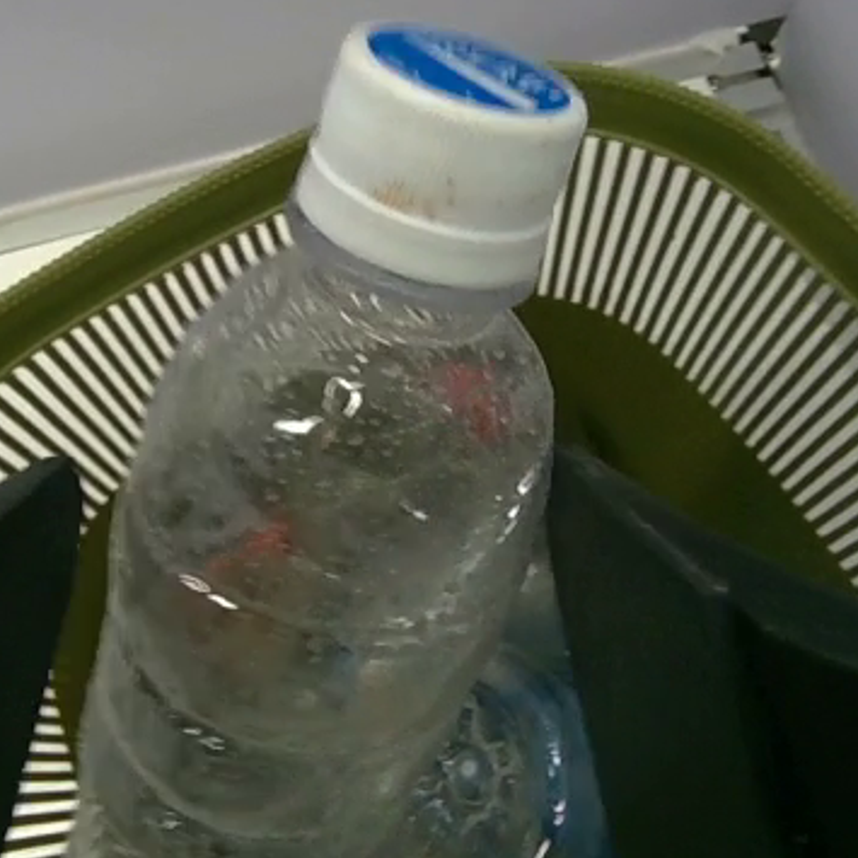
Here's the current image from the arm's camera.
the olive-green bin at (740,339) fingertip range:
0.161 m
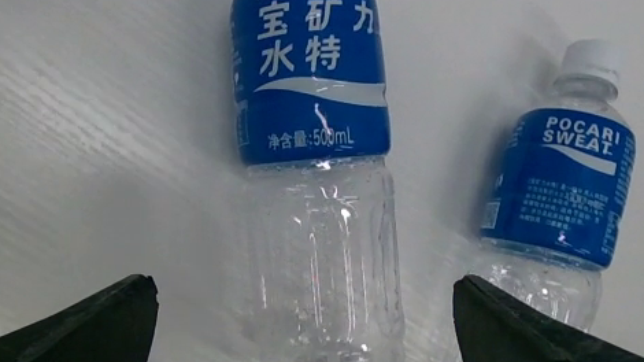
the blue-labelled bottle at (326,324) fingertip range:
0.126 m
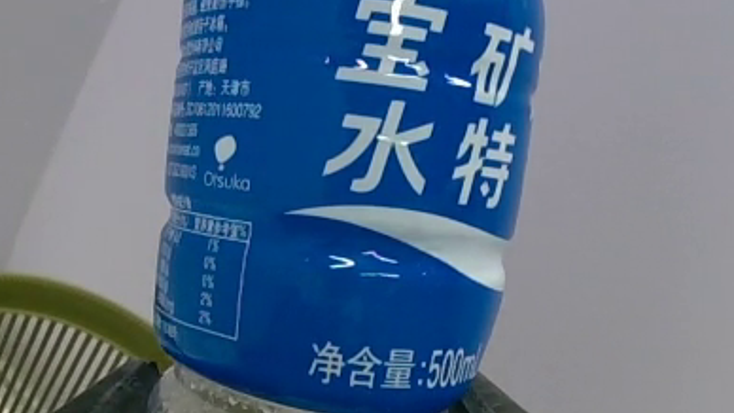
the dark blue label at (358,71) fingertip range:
0.068 m
